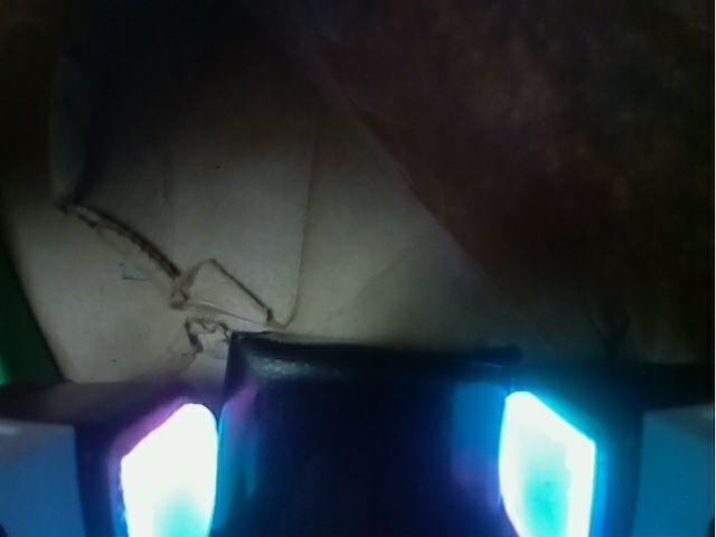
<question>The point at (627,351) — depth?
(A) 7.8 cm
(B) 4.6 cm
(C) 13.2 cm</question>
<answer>(A)</answer>
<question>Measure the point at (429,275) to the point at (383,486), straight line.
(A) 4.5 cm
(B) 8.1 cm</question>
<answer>(A)</answer>
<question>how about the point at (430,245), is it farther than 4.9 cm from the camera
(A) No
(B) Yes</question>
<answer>(B)</answer>
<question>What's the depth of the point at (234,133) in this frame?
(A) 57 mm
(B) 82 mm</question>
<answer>(B)</answer>
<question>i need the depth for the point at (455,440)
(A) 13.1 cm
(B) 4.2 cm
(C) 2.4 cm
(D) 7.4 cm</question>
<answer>(D)</answer>
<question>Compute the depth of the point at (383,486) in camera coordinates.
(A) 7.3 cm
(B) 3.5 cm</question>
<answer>(A)</answer>
